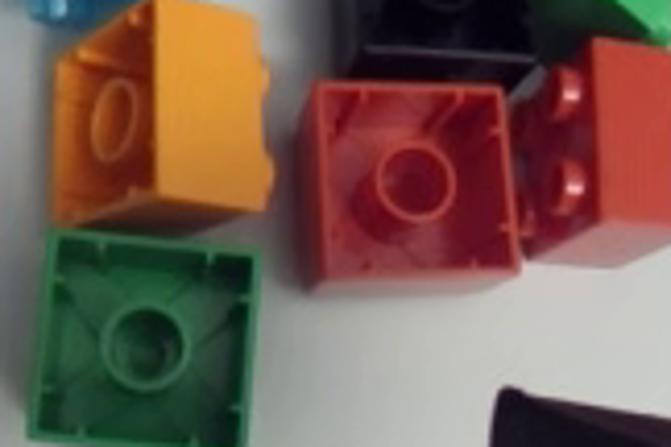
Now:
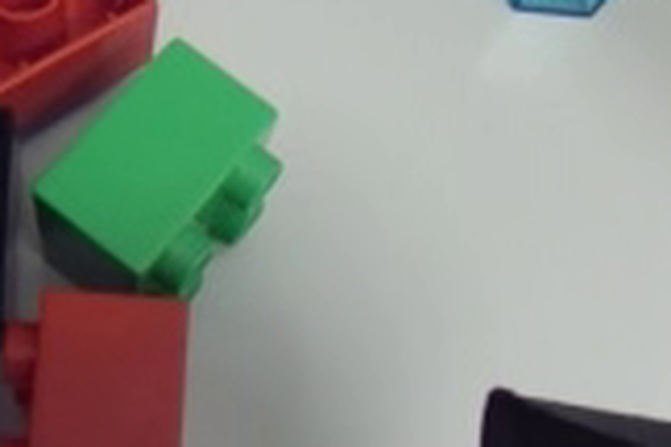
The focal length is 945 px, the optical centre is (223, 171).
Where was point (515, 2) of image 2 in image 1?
out of view
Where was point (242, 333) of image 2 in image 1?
hidden
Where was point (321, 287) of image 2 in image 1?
out of view
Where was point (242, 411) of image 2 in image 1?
hidden
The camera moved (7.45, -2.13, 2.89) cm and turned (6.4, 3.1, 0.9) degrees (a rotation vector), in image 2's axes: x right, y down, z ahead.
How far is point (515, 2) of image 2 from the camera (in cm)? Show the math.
Match in image 1: out of view, so can't triangulate
Estimated depth ≈ 18.3 cm
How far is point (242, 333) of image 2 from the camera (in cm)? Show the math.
Match in image 1: hidden, so can't triangulate
Estimated depth ≈ 15.2 cm
